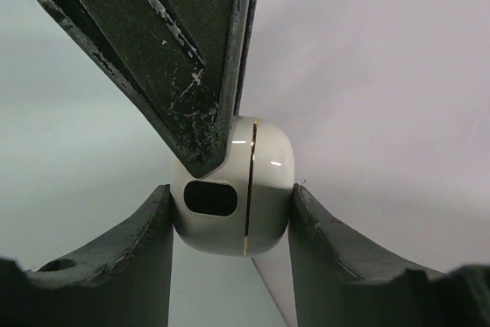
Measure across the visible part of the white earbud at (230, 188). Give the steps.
Actual span ≈ 5.0 cm
Opposite edges: (221, 253), (242, 116)
Apparent span = sqrt((242 - 221)^2 + (253 - 116)^2) = 139 px
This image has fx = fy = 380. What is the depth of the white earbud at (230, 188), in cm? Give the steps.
Distance from the camera = focal length * actual span / apparent span = 380 * 5.0 / 139 = 13.7 cm
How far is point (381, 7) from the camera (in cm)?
43.5
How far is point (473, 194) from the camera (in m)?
0.408
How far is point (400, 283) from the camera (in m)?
0.048
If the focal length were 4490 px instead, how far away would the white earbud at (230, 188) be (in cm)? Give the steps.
Distance from the camera = focal length * actual span / apparent span = 4490 * 5.0 / 139 = 161.5 cm
